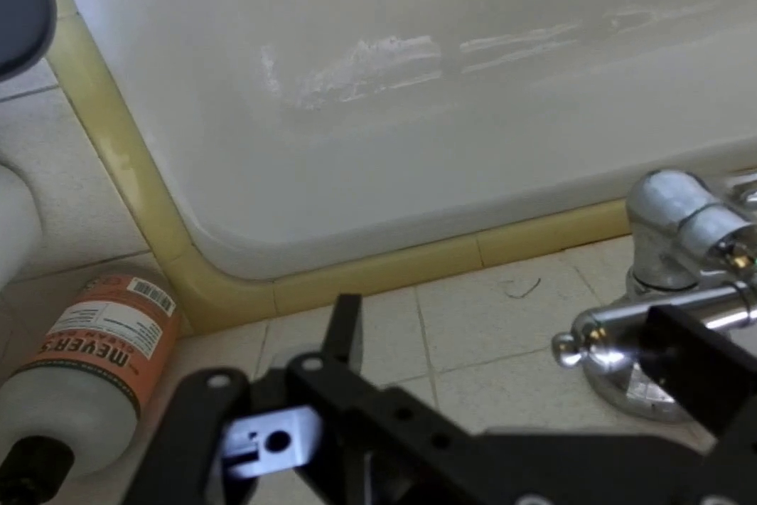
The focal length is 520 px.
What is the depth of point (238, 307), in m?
0.37
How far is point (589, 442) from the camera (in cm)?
9.3
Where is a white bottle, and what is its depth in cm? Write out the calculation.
Pixel: (67, 404)
Edge pixels: (35, 355), (131, 435)
Size in pixels = sqrt((131 - 35)^2 + (435 - 355)^2) = 125 px
Real size ≈ 6.2 cm
Depth = focal length * real size / size in pixels = 520 * 6.2 / 125 = 25.8 cm
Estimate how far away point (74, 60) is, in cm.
28.8
